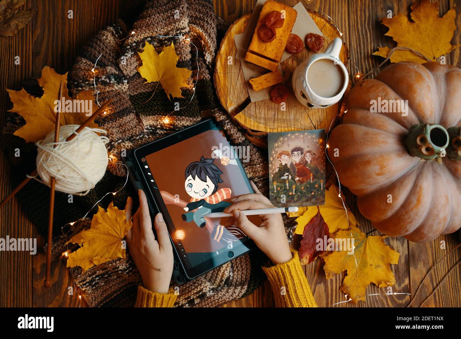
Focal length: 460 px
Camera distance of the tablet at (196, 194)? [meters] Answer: Around 0.856 meters.
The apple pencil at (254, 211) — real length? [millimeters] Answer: Around 168 millimeters.
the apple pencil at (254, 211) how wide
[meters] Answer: Around 0.008 meters.
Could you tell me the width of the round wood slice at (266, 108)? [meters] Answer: Around 0.242 meters.
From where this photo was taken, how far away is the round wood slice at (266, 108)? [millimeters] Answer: Around 836 millimeters.
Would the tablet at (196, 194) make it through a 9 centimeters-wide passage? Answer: No.
